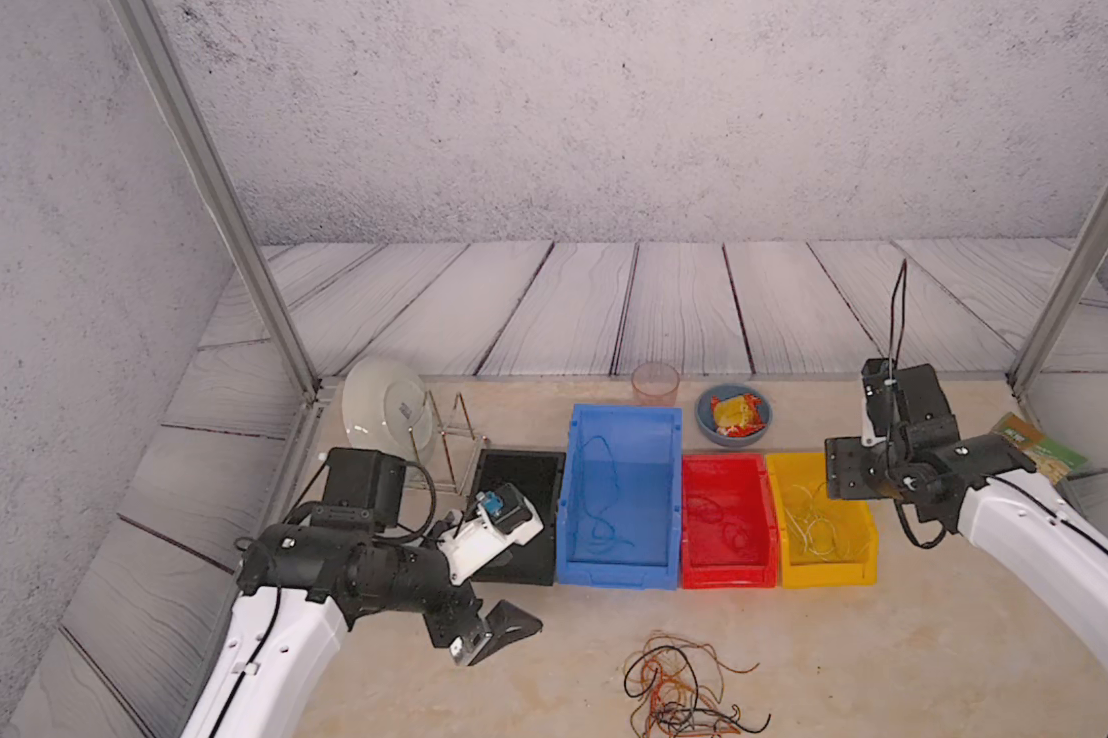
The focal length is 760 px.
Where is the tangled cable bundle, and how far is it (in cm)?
(674, 683), 88.2 cm
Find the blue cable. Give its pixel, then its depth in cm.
(614, 468), 110.9 cm
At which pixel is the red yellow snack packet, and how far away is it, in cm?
(737, 415), 113.3 cm
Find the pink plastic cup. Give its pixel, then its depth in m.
(659, 385), 1.153 m
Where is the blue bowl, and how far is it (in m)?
(722, 391), 1.162 m
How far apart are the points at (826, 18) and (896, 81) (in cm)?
12.1
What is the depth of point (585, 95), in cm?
92.6
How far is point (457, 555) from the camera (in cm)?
66.2
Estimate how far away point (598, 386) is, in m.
1.234
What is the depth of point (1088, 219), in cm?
104.5
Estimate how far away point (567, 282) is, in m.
1.132
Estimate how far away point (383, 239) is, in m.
1.077
